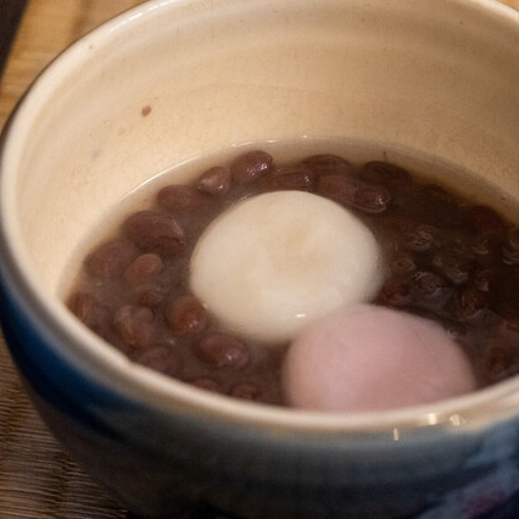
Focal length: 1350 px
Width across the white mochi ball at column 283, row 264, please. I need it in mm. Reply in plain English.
It's about 32 mm across.
